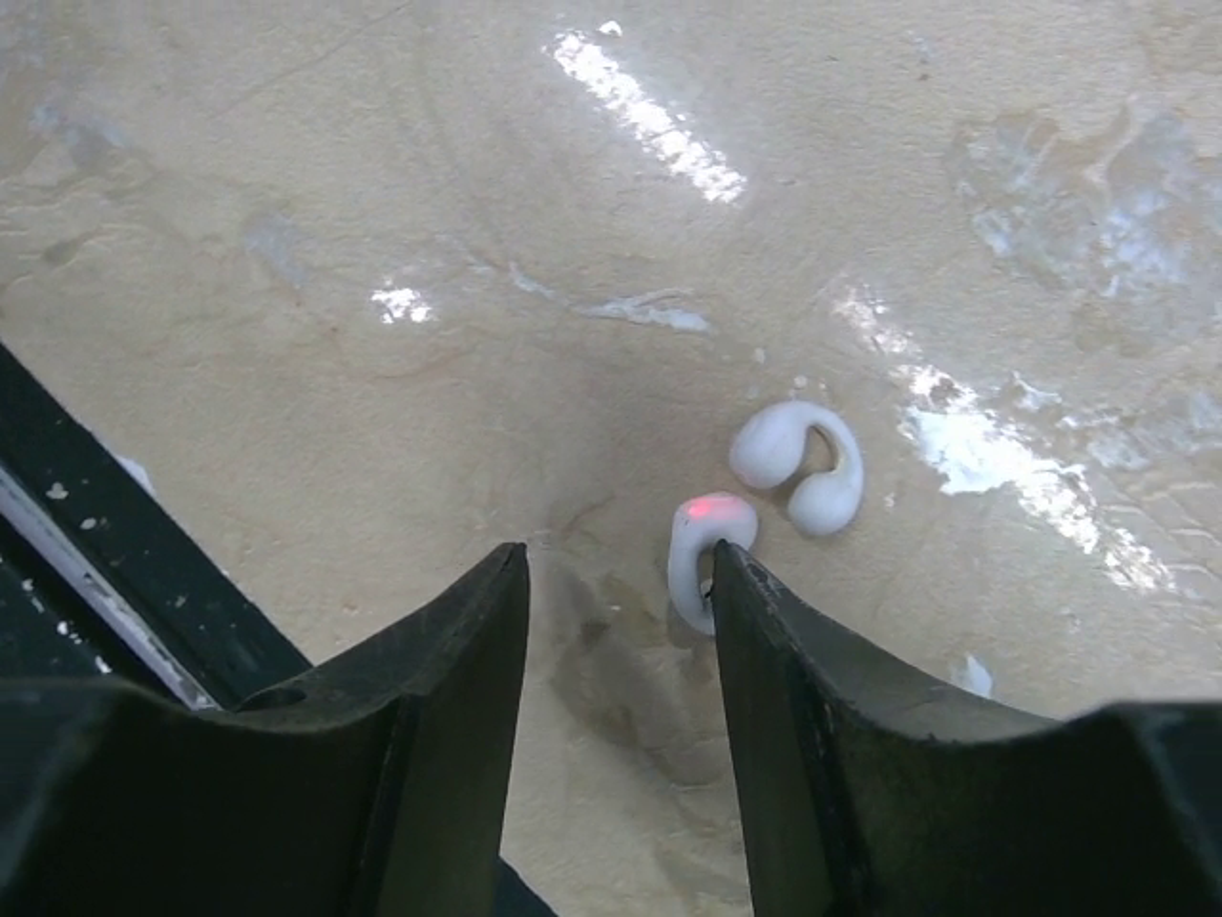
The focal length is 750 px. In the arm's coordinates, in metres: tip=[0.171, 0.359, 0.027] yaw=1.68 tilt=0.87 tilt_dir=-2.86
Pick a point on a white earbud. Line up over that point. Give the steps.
White earbud: at (770, 447)
Going straight down, the gripper lands at: (634, 550)
Gap right in the picture ≈ 0.030 m
Gap up in the picture ≈ 0.022 m
Picture right, in the arm's axes = (cos(yaw), sin(yaw)) = (cos(1.68), sin(1.68)) = (-0.109, 0.994)
Picture up, in the arm's axes = (-sin(yaw), cos(yaw)) = (-0.994, -0.109)
Move = gap right * picture right + gap up * picture up = 0.030 * (-0.109, 0.994) + 0.022 * (-0.994, -0.109) = (-0.025, 0.027) m
Goal = tip + move = (0.171, 0.359) + (-0.025, 0.027) = (0.146, 0.386) m
Length of the move = sqrt((-0.025)^2 + 0.027^2) = 0.037 m
Lined up already (within 0.02 m)? 0.037 >= 0.02, so no
